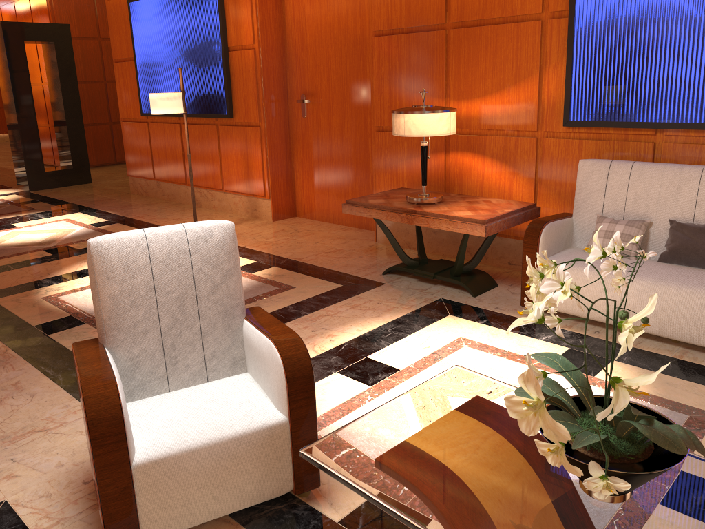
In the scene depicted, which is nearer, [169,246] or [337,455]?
[337,455]

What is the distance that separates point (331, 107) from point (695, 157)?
3.54 m

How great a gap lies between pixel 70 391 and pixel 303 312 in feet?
4.90

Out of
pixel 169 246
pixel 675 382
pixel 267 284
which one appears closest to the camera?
pixel 169 246

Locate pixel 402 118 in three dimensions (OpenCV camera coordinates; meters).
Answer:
(0.34, -0.83, 4.18)

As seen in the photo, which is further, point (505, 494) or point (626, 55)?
point (626, 55)

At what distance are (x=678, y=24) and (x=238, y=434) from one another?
3.36m

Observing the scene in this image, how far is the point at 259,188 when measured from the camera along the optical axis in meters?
6.75

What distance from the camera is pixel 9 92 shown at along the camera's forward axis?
913 cm

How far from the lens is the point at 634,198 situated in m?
3.72

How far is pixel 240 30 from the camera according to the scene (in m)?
6.43

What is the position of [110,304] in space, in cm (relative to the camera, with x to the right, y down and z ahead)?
(-87, 23, 219)

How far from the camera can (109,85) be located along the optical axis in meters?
12.0

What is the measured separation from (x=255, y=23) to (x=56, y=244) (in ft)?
9.85

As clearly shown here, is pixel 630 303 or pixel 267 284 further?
pixel 267 284

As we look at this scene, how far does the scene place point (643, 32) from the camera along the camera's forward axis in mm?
3721

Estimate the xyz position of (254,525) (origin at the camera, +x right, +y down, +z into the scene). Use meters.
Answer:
(-0.34, 0.99, 2.11)

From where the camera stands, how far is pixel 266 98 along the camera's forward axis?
21.2 ft

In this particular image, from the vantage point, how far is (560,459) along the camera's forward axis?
1.14 m

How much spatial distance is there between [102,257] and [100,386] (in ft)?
1.64

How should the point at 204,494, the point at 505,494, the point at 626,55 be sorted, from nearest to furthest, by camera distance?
the point at 505,494 → the point at 204,494 → the point at 626,55

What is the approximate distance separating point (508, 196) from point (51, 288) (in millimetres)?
3591

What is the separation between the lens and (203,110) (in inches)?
280
